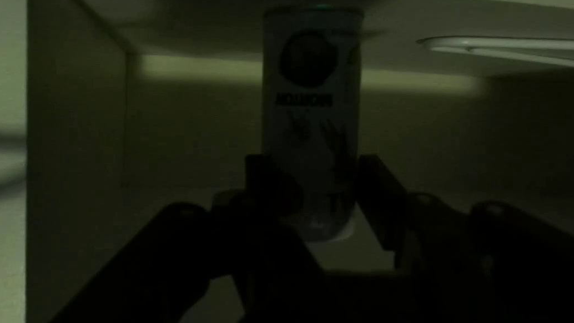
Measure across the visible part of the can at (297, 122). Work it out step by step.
Actual size ≈ 3.8 cm
Edges: (262, 122), (357, 124)
Apparent size = √((357 − 262)² + (124 − 122)²) = 95 px
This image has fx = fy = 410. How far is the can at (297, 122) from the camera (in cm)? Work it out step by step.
Depth = focal length × actual size / apparent size = 410 × 3.8 / 95 = 16.4 cm
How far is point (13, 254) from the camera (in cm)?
14.2
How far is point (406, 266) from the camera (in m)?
0.112
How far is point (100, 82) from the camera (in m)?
0.298
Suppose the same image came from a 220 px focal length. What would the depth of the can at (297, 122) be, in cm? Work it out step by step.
Depth = focal length × actual size / apparent size = 220 × 3.8 / 95 = 8.8 cm
